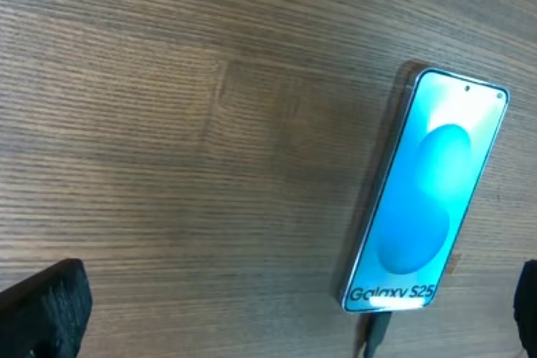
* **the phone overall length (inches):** 6
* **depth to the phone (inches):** 9
